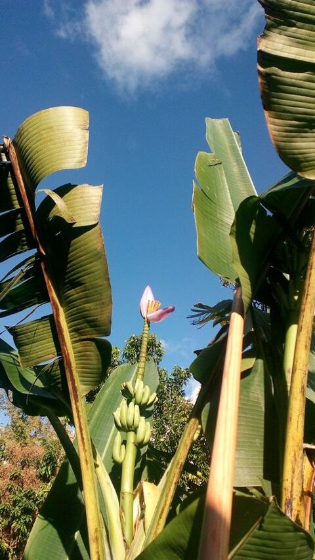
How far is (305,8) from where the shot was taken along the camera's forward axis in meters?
1.14

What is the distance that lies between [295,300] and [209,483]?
0.75m

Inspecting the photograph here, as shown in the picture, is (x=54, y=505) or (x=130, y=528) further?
(x=54, y=505)

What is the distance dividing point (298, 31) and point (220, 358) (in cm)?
100

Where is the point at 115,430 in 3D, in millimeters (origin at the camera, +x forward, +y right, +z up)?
(1781, -174, -630)

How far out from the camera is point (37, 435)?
39.6 feet

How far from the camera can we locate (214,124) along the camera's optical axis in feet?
6.66

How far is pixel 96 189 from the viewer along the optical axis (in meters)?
1.55

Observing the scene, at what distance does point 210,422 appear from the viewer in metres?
1.28

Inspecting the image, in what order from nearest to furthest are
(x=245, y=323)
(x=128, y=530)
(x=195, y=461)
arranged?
(x=128, y=530), (x=245, y=323), (x=195, y=461)

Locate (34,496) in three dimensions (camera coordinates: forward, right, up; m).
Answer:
(7.22, -2.09, -3.67)

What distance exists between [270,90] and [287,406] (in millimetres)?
882

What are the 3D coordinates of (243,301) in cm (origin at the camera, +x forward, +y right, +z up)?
(115, 23, -6)

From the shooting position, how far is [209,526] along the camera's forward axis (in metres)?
0.74

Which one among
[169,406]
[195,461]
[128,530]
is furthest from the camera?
[169,406]

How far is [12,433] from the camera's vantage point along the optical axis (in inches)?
422

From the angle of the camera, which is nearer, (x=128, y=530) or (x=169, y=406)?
(x=128, y=530)

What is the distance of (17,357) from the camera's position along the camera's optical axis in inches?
68.0

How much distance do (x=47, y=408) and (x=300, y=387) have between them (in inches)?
41.3

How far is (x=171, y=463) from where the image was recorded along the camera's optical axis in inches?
50.6

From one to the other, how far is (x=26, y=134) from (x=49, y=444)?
8.25 metres

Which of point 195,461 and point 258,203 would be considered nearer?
point 258,203

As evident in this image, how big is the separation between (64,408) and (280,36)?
4.74 ft
